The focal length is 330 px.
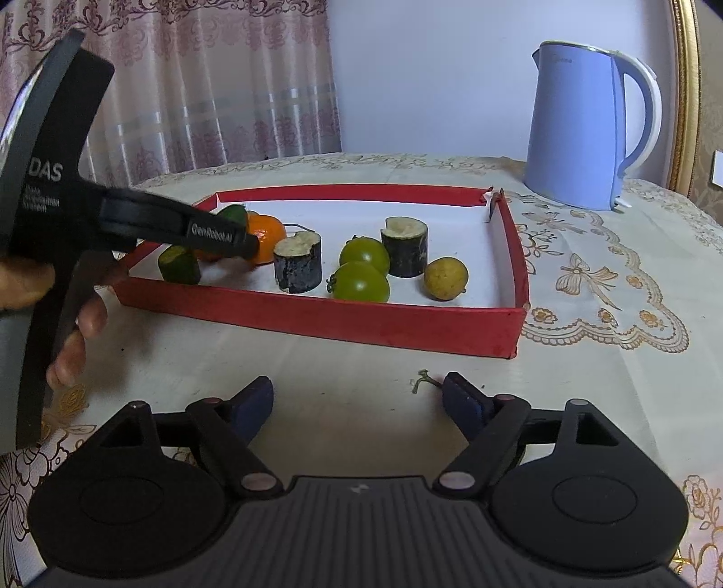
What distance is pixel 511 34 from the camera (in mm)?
712

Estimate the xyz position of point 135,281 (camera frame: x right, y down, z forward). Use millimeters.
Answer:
(-171, -15, 219)

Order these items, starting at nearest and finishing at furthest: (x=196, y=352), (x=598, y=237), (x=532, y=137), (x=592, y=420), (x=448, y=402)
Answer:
(x=592, y=420) < (x=448, y=402) < (x=196, y=352) < (x=598, y=237) < (x=532, y=137)

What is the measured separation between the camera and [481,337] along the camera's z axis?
167 mm

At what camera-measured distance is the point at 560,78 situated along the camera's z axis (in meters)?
0.312

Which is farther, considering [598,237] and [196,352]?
[598,237]

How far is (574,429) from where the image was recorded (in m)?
0.068

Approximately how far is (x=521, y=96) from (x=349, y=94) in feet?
2.227

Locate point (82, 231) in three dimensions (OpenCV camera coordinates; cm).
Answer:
(-11.1, -2.8, 10.0)

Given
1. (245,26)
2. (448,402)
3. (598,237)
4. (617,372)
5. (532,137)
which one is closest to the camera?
(448,402)

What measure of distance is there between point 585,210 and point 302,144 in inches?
46.28

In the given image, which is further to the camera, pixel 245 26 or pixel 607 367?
pixel 245 26

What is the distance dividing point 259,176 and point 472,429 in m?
0.562

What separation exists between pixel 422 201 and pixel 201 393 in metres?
0.263

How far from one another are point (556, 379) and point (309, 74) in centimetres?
141.4

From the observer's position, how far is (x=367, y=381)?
0.574 ft

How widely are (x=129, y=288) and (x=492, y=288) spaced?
0.282 meters

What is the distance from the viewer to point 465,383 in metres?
0.121

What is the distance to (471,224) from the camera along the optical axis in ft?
1.025

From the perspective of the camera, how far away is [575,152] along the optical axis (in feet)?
1.139

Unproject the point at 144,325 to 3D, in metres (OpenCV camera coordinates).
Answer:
(-0.166, 0.019, 0.225)

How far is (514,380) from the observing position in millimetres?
164

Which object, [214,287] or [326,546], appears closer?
[326,546]
